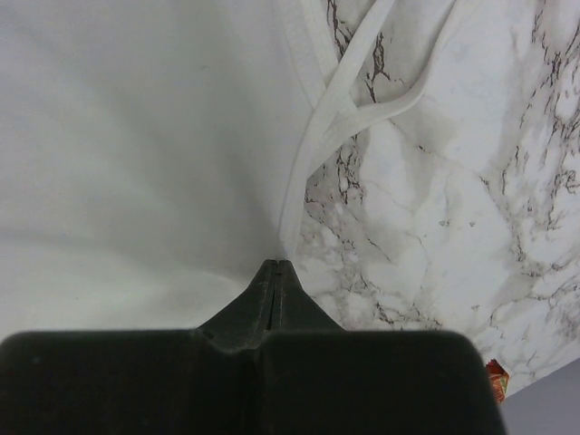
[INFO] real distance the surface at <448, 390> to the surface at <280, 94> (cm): 11.7
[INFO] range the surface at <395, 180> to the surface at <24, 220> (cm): 15.1
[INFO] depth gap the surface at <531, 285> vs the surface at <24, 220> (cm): 14.5
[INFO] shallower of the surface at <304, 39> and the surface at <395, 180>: surface at <304, 39>
